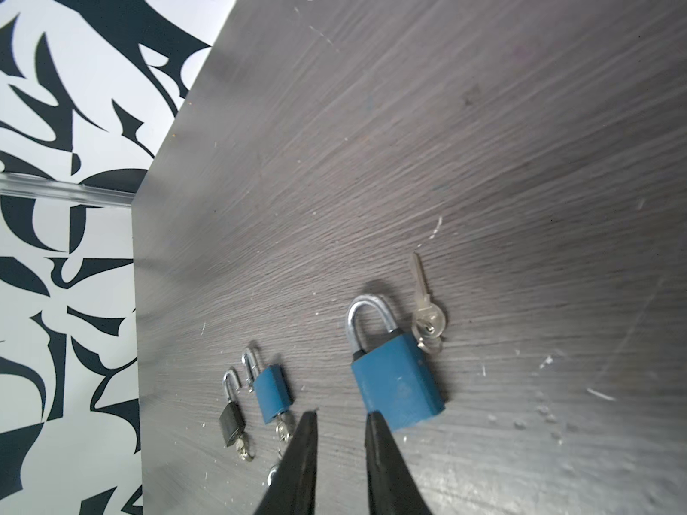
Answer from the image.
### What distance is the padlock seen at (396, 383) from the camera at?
Around 14.9 cm.

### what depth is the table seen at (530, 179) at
Somewhere near 12.3 cm.

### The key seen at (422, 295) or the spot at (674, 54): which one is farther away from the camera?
Probably the key seen at (422, 295).

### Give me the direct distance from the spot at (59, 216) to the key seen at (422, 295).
Approximately 90.2 cm.

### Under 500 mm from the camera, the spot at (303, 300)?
yes

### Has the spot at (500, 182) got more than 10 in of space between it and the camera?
no

